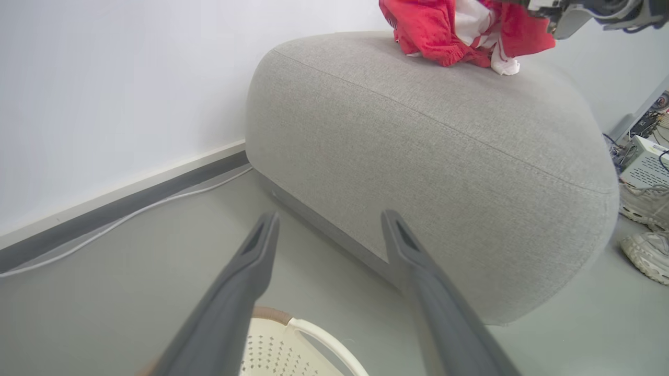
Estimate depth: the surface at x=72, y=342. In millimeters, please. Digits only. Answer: 341
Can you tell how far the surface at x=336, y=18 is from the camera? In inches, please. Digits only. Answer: 27.8
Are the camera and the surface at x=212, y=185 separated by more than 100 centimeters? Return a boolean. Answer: false
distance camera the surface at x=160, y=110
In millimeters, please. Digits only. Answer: 487
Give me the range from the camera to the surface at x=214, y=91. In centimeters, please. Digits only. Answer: 55.5
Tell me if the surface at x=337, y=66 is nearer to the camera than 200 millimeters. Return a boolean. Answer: false
